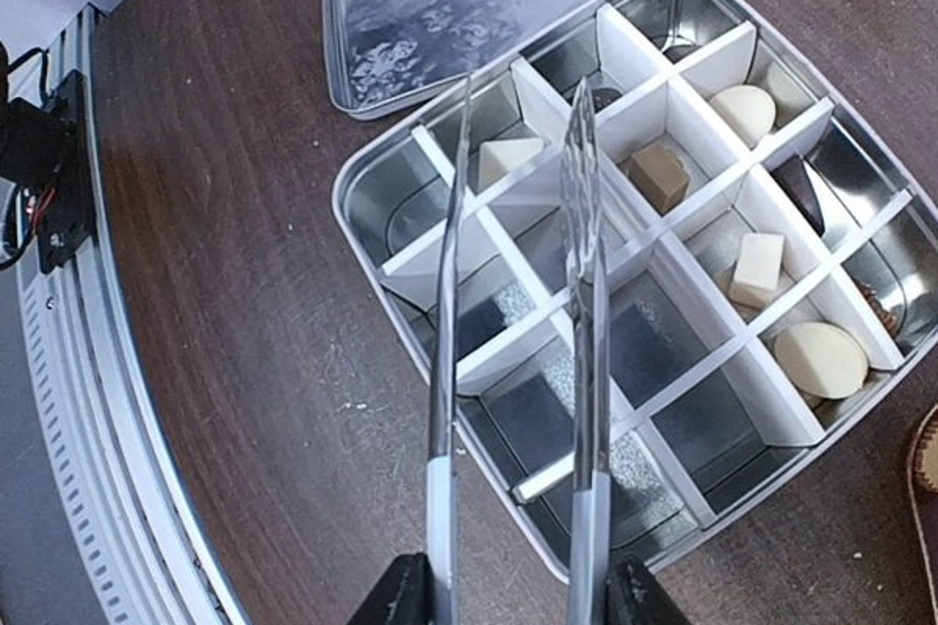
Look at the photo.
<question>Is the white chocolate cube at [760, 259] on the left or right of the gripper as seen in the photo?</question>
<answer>right</answer>
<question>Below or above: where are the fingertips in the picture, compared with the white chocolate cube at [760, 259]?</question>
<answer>below</answer>
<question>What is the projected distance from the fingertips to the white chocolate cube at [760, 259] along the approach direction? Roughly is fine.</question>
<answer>0.10 meters</answer>
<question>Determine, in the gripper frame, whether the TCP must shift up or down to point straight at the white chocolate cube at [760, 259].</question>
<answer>up</answer>
